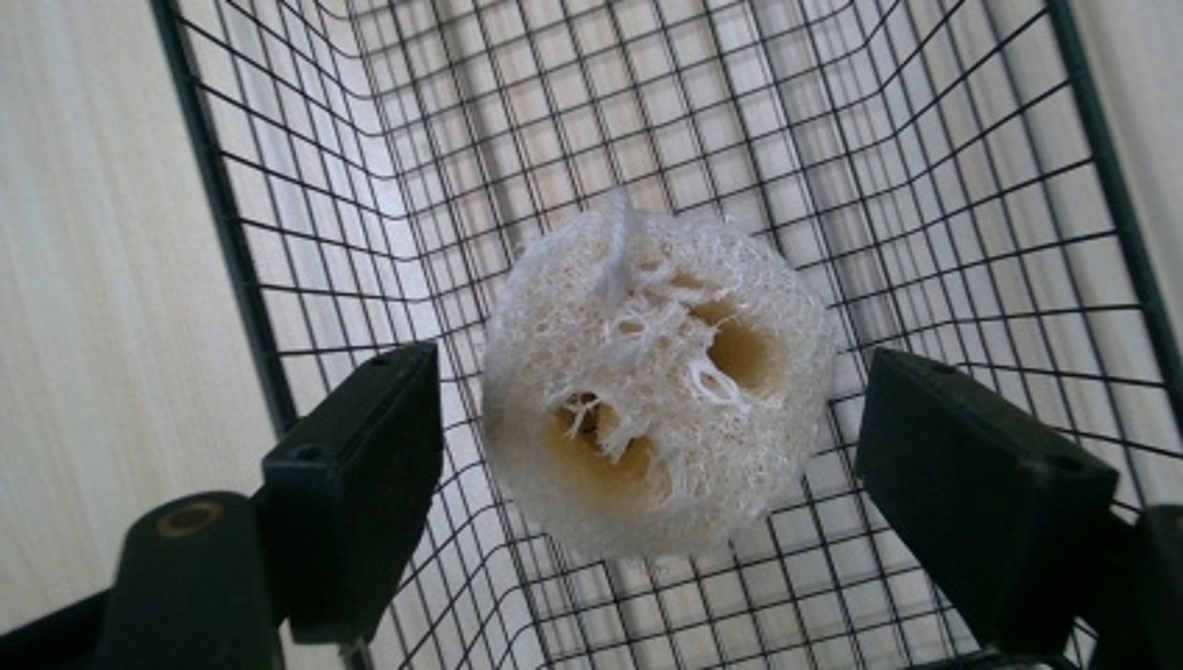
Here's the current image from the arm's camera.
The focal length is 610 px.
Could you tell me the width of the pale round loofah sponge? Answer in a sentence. I'd say 0.058 metres.
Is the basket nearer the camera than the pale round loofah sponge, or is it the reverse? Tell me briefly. Going with the pale round loofah sponge.
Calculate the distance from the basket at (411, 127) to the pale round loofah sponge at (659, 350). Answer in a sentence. I get 0.129 metres.
